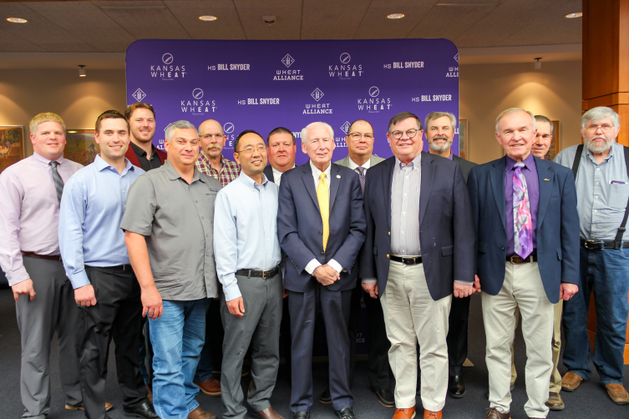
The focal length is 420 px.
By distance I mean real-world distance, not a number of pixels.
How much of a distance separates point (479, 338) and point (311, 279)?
2.63 meters

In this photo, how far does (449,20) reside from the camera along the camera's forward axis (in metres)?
5.96

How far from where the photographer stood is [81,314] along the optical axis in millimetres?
2859

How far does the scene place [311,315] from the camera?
2713 mm

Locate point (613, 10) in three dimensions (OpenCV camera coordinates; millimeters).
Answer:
(2692, -1794, 3740)

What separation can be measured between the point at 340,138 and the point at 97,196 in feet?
7.85

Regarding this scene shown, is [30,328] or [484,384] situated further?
[484,384]

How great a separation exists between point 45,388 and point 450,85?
4.24 metres

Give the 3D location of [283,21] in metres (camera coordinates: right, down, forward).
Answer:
(-0.44, -2.68, 5.92)

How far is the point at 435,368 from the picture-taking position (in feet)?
8.77

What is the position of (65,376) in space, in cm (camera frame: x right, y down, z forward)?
(-179, 121, 299)

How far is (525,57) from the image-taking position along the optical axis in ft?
25.6

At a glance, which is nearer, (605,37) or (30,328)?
(30,328)

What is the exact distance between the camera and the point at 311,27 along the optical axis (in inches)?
242

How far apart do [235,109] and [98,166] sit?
1.76m

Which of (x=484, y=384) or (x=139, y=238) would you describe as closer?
(x=139, y=238)

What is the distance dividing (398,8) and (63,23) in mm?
4648

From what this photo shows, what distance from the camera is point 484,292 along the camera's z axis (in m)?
2.73

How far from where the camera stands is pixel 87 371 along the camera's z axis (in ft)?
8.58

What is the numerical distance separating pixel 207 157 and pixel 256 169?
1.15 m

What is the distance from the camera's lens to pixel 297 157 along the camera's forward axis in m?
4.29
